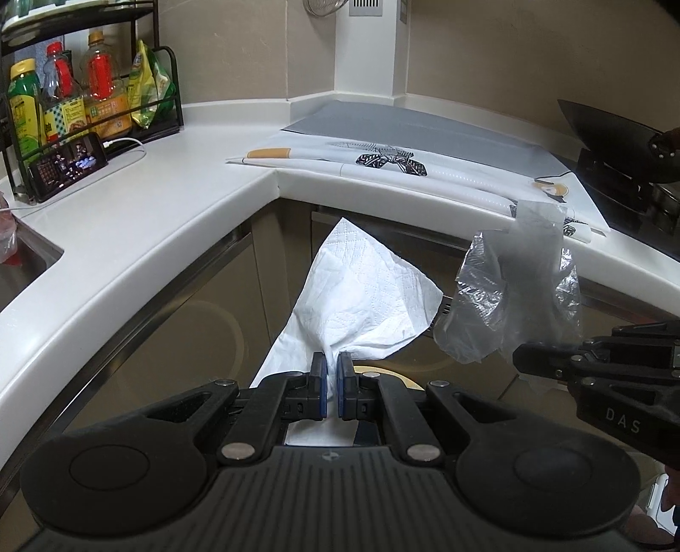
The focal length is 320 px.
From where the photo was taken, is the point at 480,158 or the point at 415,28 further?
the point at 415,28

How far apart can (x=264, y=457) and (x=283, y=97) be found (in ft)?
2.077

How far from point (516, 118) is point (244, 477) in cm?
93.4

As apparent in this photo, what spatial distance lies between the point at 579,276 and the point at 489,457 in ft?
1.144

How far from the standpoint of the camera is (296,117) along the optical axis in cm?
56.9

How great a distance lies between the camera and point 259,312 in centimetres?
46.0

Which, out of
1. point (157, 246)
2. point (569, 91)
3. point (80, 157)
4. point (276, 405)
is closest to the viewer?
point (276, 405)

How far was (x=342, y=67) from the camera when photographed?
64.8cm

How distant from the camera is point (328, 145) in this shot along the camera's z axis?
412 mm

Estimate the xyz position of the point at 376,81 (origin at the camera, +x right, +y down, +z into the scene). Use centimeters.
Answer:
(10.4, -49.0, 64.6)

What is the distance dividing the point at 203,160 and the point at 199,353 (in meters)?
0.282

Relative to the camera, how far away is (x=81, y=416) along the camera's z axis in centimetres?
19.0

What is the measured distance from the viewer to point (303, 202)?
41.1cm

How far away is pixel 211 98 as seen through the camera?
585 mm

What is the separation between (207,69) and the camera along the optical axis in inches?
21.26

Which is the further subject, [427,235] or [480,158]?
[480,158]

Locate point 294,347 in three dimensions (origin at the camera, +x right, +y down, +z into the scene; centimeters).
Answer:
(-2.1, 3.6, 17.2)

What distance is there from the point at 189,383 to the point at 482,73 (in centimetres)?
93.2

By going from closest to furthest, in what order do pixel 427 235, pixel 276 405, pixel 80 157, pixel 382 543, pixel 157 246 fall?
1. pixel 382 543
2. pixel 276 405
3. pixel 157 246
4. pixel 427 235
5. pixel 80 157

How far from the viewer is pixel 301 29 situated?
479 mm

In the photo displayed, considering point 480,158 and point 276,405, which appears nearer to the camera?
point 276,405

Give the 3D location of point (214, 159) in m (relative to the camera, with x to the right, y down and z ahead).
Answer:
(-0.175, -0.182, 0.417)

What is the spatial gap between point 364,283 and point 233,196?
212mm
